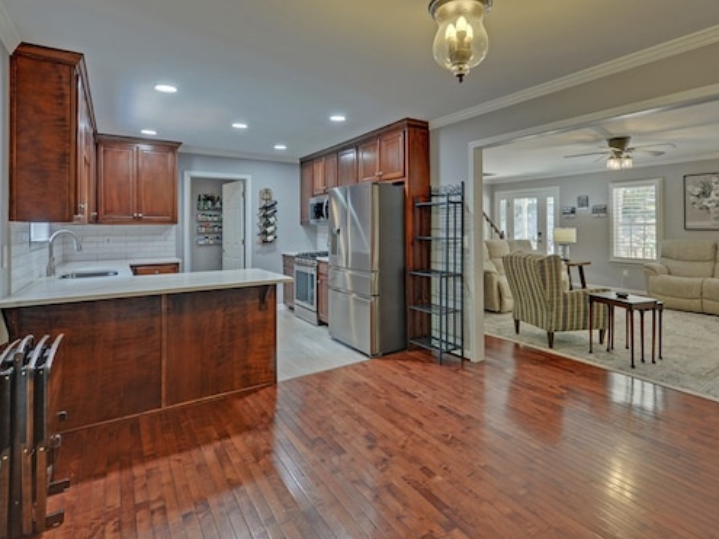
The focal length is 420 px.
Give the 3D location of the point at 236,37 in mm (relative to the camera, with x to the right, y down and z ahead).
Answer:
(-738, -1402, 2573)

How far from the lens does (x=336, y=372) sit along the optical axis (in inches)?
155

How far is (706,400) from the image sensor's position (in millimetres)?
3042

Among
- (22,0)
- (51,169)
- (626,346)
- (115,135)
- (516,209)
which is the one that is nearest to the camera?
(22,0)

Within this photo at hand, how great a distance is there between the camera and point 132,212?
5.48m

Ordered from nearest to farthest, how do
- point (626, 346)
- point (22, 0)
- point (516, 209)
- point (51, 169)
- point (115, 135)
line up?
point (22, 0)
point (51, 169)
point (626, 346)
point (115, 135)
point (516, 209)

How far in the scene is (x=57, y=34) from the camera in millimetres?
2610

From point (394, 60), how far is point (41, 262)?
3625 millimetres

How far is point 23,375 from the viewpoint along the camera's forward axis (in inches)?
74.3

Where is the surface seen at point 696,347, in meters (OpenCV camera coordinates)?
(3.63, 0.84, 4.32)

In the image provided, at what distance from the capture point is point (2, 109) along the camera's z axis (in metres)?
2.50

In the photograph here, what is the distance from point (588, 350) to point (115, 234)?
233 inches

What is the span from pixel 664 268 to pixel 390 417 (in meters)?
6.01

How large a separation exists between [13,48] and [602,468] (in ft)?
13.9

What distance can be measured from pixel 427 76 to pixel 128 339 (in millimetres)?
2869

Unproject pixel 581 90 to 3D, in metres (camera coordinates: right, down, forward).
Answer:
(1.67, -1.34, 3.05)

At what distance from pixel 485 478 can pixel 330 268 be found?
3.25 meters

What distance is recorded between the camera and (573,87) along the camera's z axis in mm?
3100

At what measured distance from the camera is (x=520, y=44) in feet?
8.45

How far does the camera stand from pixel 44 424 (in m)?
1.95

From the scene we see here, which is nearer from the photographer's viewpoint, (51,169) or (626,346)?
(51,169)

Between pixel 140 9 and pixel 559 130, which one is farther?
pixel 559 130

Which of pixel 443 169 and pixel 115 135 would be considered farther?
pixel 115 135
